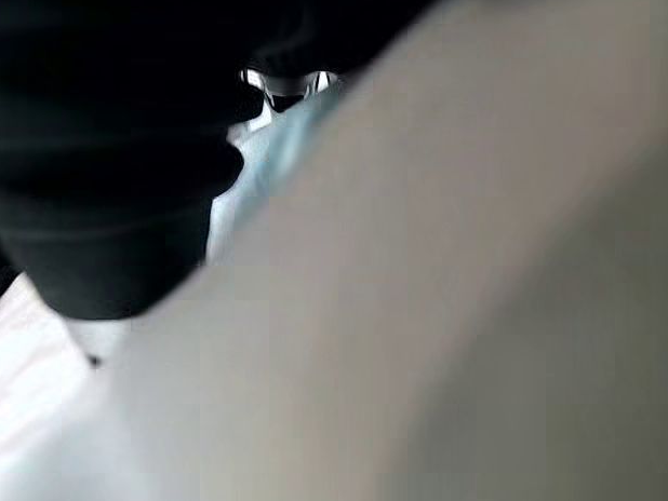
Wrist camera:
Between the surface at <395, 100> and the surface at <503, 317>, what's closest to the camera?
The surface at <503, 317>.
The surface at <598, 246> vs the surface at <345, 356>: is the first one farther from the camera? (Y/N)
N.
From where this photo was taken, how far away is the surface at <184, 132>? No need to be exact. Say it as you would aloud.
Sixty-six millimetres.
Tell me: the surface at <627, 63> or the surface at <659, 286>, which is nearer the camera?
The surface at <659, 286>.
